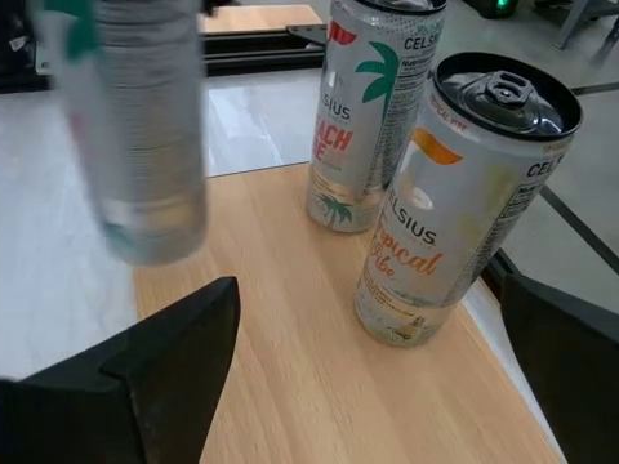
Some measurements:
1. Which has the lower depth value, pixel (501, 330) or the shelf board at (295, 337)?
shelf board at (295, 337)
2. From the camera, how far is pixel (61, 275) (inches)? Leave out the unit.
12
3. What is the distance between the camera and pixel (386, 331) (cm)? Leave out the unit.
24
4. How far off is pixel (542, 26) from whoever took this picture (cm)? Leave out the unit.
287
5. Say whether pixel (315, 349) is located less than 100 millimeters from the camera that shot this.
no
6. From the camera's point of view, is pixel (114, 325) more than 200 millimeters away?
yes
